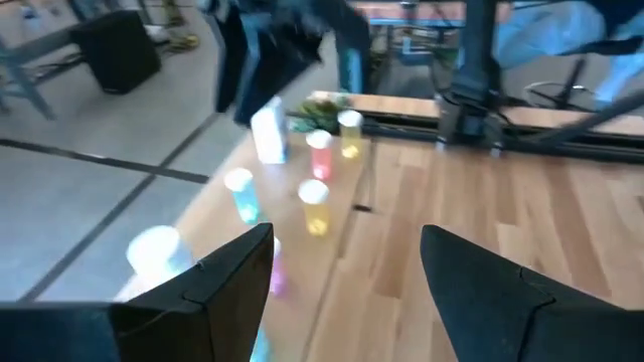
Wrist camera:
(1) Can you measure pixel (74, 289) to pixel (304, 163)? In m, please. Tell me briefly.
Solution: roughly 1.61 metres
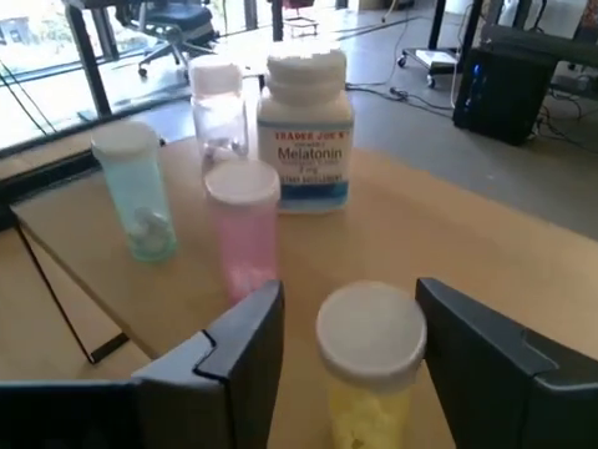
(2) Can you measure pixel (490, 185) to pixel (187, 256)? In m, please. Tell me briefly.
Solution: roughly 2.13 metres
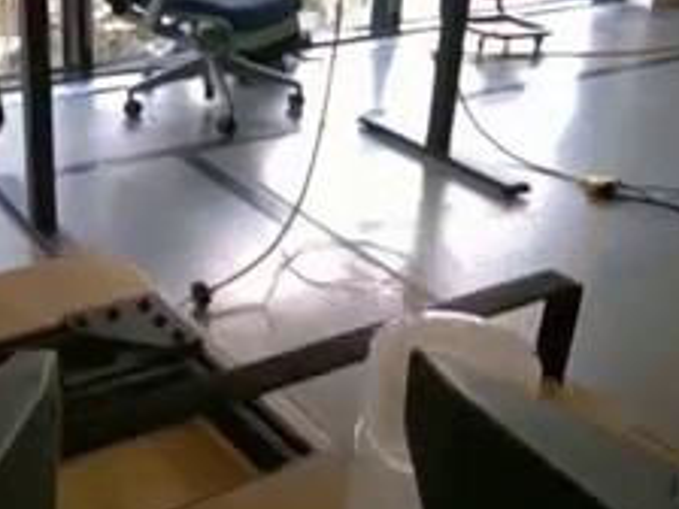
(3) Can you measure pixel (456, 337) to pixel (77, 374)? In m, please. Tell me briefly.
Solution: roughly 0.35 metres
